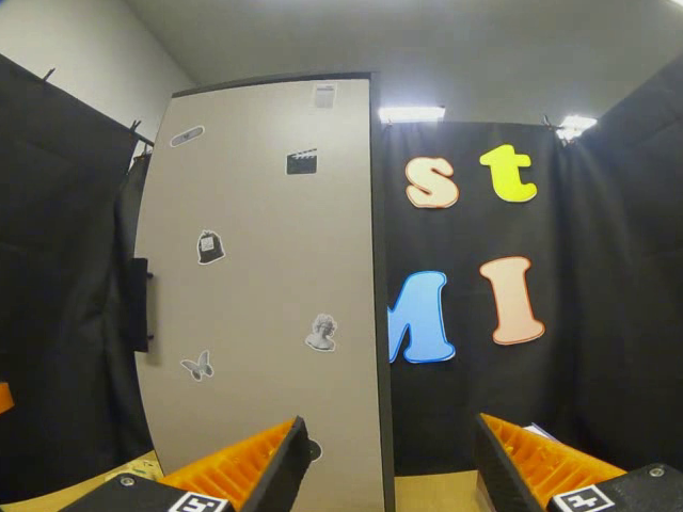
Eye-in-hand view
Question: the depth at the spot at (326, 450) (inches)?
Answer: The distance from the camera to the spot at (326, 450) is 13.6 in.

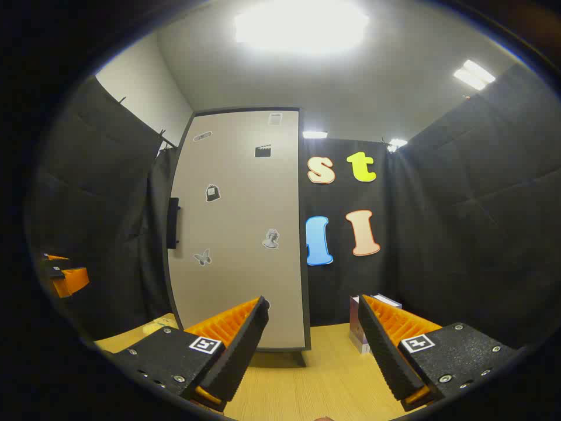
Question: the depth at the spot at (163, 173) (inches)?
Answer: The distance from the camera to the spot at (163, 173) is 49.9 in.

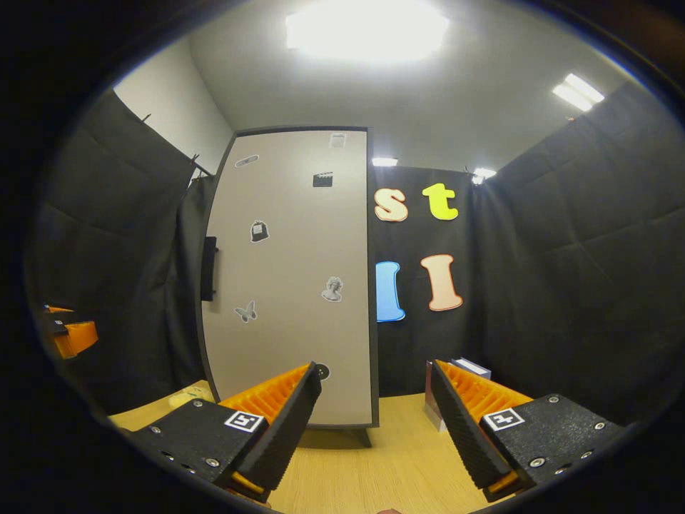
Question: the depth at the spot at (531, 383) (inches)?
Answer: The distance from the camera to the spot at (531, 383) is 19.9 in.

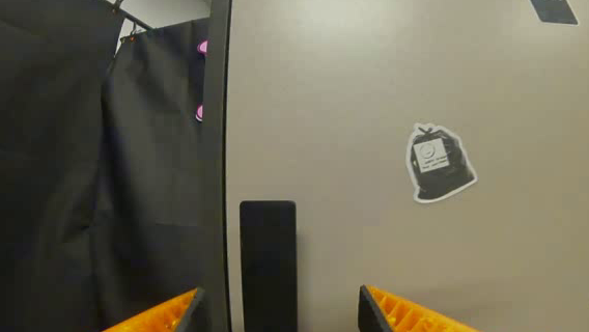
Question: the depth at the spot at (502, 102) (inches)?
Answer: The distance from the camera to the spot at (502, 102) is 7.7 in.

